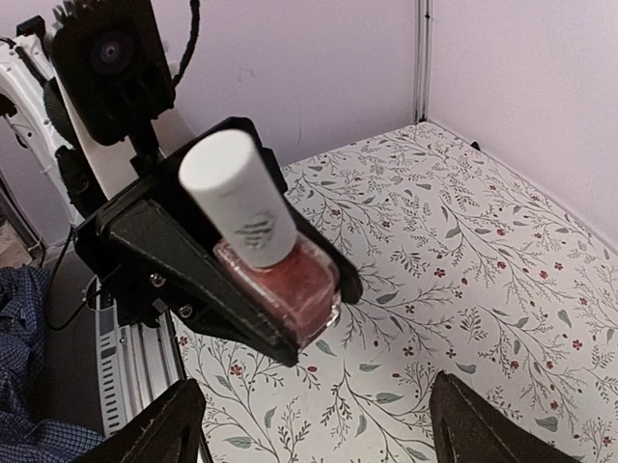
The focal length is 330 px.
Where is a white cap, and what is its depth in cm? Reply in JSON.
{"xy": [224, 174], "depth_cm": 5.9}
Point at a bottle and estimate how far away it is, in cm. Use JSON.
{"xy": [275, 262], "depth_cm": 8.2}
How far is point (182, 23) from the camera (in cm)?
48.5
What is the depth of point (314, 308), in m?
0.086
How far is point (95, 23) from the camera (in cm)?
6.9
